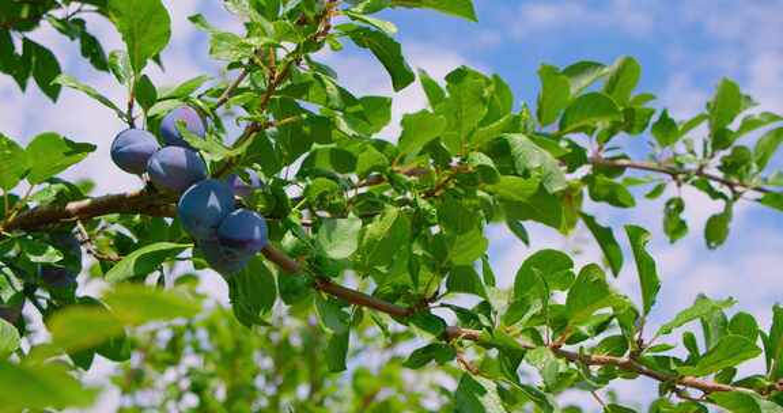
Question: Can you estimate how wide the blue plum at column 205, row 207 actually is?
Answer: About 3.7 centimeters

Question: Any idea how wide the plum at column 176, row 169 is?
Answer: About 3.7 centimeters

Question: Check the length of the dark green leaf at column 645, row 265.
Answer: About 5.8 centimeters

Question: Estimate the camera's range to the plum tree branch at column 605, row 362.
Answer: About 95.1 centimeters

